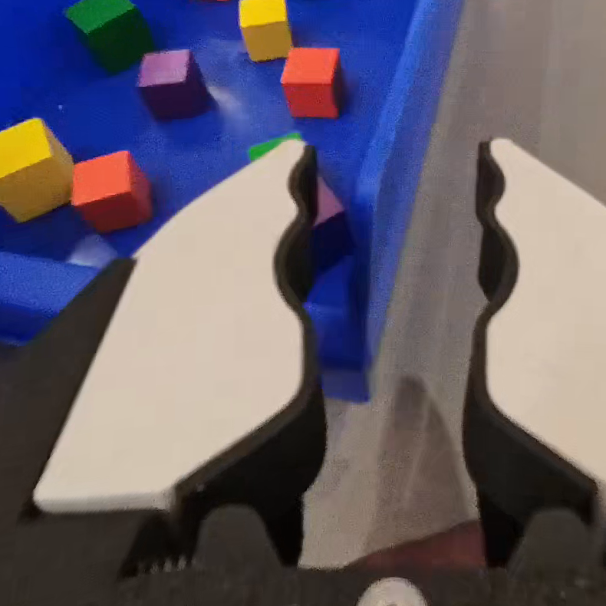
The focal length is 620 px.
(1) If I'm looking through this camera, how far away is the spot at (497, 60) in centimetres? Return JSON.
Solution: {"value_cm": 25.1}
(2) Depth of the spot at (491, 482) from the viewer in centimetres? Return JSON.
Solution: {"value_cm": 7.7}
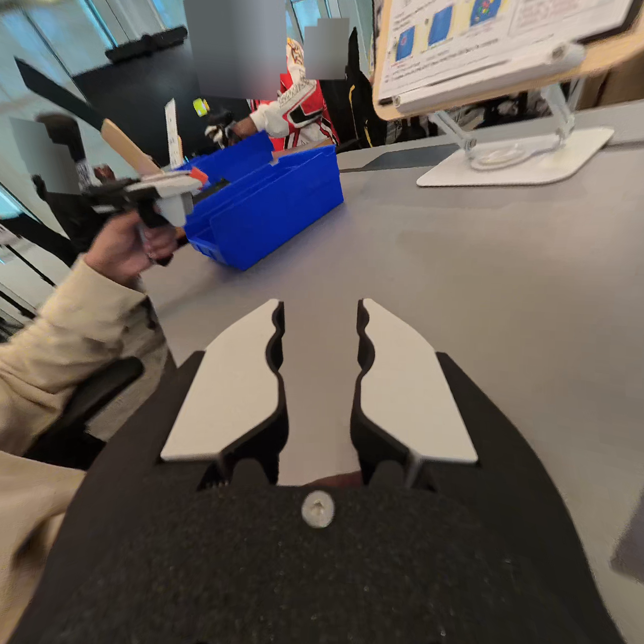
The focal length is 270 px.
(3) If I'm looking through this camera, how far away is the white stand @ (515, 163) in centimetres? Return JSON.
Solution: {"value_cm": 40.6}
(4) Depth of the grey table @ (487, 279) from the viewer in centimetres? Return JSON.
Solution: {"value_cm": 26.1}
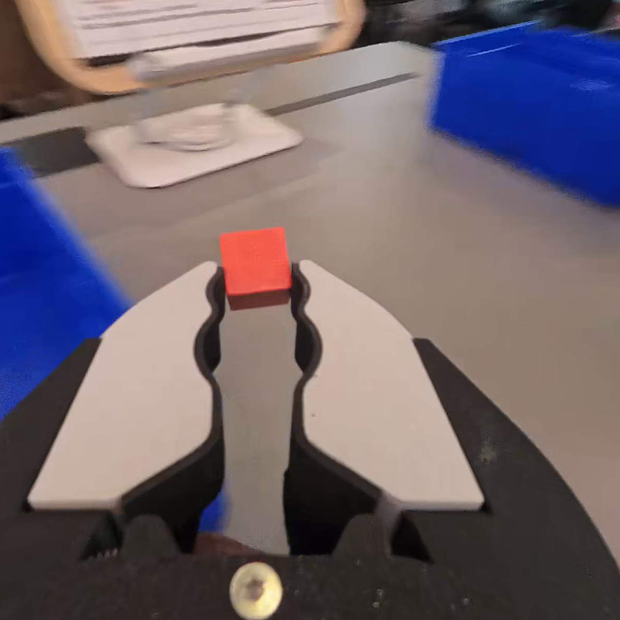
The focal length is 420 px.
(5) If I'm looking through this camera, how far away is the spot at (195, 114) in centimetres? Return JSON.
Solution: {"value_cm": 57.1}
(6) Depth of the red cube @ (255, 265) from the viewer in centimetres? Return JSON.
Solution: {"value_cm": 12.6}
